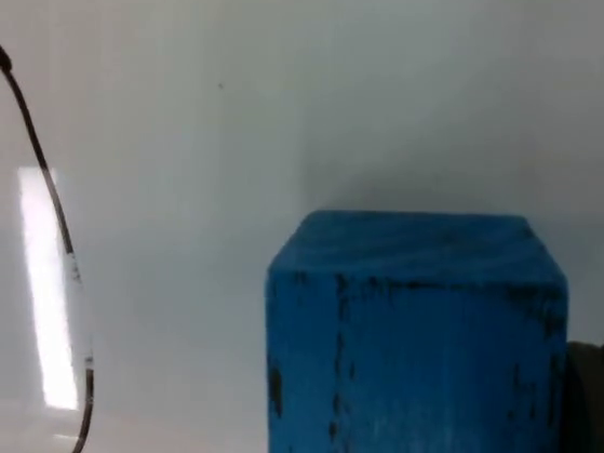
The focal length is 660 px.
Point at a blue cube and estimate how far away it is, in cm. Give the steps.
Pixel: (416, 325)
Endpoints: (267, 331), (565, 331)
Apparent size = 565 - 267 = 298 px
Actual size ≈ 4.7 cm
Distance = focal length * actual size / apparent size = 660 * 4.7 / 298 = 10.4 cm
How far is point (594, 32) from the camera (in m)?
0.14
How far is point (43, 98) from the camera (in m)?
0.16
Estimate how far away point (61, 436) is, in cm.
18.0
